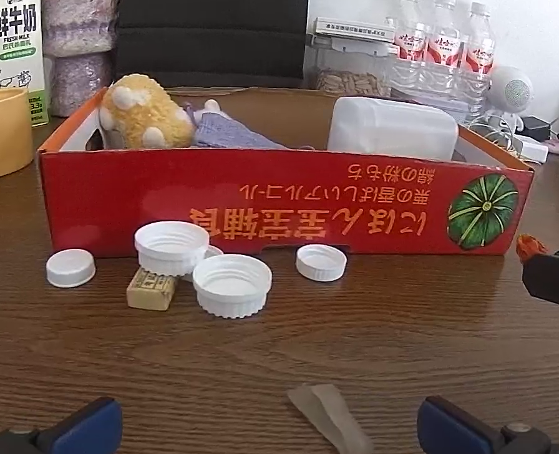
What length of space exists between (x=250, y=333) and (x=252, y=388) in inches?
1.49

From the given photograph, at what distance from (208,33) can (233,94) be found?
0.602 feet

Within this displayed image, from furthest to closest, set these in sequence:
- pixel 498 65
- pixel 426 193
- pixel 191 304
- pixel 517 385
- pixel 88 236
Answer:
1. pixel 498 65
2. pixel 426 193
3. pixel 88 236
4. pixel 191 304
5. pixel 517 385

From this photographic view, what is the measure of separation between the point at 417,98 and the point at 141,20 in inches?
15.39

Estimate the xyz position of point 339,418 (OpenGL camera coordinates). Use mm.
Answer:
(25, -78, -179)

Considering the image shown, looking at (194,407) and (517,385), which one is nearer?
(194,407)

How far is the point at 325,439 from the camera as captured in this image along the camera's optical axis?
171 mm

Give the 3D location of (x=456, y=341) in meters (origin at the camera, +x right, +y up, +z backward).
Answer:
(0.096, -0.060, -0.234)

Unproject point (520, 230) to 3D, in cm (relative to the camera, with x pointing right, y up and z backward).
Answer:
(21.9, 0.2, -38.5)

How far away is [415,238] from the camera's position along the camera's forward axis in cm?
30.9

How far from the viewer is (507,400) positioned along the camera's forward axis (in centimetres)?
19.6

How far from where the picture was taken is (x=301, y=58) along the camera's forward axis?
606 mm

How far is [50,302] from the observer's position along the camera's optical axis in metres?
0.234

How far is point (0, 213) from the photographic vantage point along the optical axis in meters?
0.331

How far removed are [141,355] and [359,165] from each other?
164 mm

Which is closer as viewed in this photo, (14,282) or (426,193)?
(14,282)

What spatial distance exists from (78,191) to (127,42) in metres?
0.418

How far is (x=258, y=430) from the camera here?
6.81 inches

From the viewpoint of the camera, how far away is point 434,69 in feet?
2.241

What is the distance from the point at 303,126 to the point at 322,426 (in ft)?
1.214

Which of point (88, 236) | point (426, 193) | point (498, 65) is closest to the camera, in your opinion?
point (88, 236)

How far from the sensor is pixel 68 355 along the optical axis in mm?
199

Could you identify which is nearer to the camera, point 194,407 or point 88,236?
point 194,407
